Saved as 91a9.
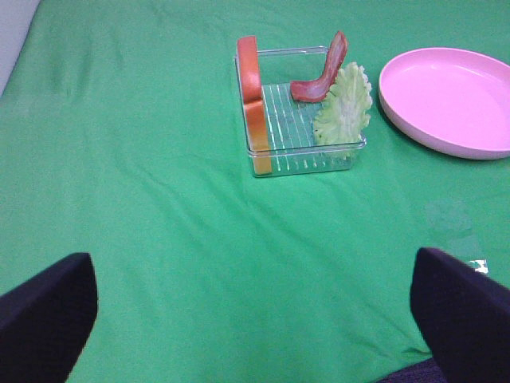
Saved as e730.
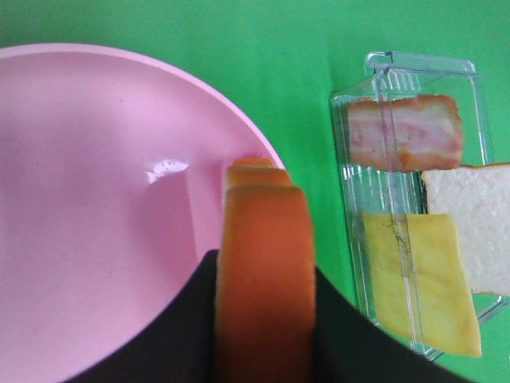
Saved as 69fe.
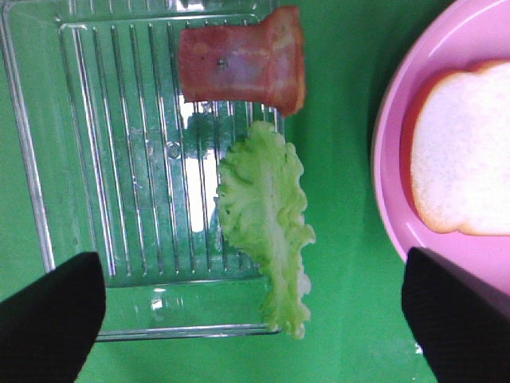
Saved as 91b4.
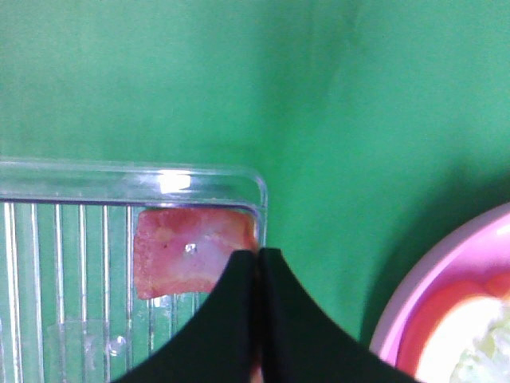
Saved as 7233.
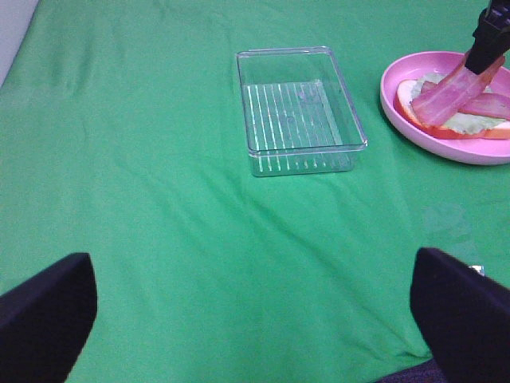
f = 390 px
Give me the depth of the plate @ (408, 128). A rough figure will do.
I'd estimate 48 centimetres.
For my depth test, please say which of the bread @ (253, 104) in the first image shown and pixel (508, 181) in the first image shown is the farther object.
It would be pixel (508, 181) in the first image shown.
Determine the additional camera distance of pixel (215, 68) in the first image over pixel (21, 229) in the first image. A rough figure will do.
Around 18 centimetres deeper.
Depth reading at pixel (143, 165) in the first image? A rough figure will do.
Its depth is about 47 centimetres.
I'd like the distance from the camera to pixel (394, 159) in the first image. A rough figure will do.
Somewhere near 48 centimetres.
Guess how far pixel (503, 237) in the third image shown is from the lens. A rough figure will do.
Somewhere near 26 centimetres.
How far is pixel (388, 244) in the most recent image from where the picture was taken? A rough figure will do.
About 41 centimetres.
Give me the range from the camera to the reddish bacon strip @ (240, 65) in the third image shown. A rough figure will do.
Looks like 24 centimetres.
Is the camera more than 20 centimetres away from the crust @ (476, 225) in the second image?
Yep.
